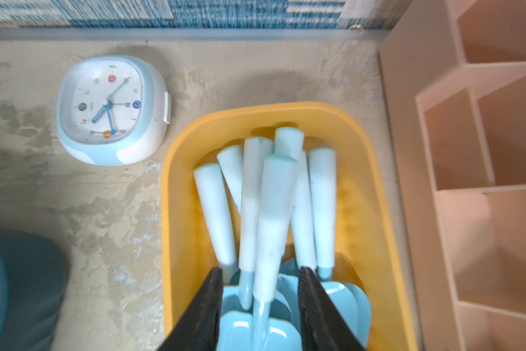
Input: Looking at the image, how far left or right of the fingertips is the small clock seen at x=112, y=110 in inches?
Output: Left by 5.7 inches
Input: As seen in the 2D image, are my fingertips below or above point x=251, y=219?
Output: Below
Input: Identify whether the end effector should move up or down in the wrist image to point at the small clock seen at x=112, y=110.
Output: Up
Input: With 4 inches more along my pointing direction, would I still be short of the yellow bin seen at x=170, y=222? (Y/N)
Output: N
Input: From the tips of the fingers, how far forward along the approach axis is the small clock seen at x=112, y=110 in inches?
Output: Around 5.7 inches
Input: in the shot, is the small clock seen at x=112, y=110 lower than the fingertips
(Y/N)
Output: N
